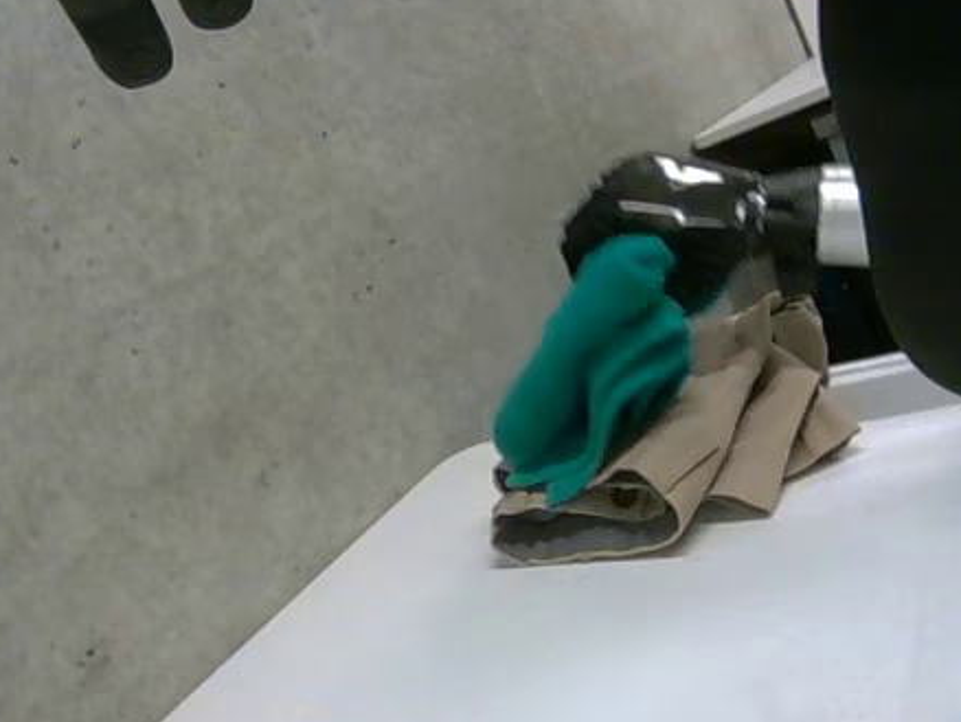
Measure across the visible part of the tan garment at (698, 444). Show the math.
Real span ~ 26.4 cm
Edge pixels: (535, 563), (826, 352)
Apparent span = sqrt((826 - 535)**2 + (563 - 352)**2) = 359 px
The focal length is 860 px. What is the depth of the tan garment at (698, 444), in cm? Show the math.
Distance = focal length * real span / apparent span = 860 * 26.4 / 359 = 63.2 cm
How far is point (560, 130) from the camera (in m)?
1.365
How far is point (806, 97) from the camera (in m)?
1.605
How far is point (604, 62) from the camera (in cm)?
154.2
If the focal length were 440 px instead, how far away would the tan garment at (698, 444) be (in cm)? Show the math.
Distance = focal length * real span / apparent span = 440 * 26.4 / 359 = 32.4 cm
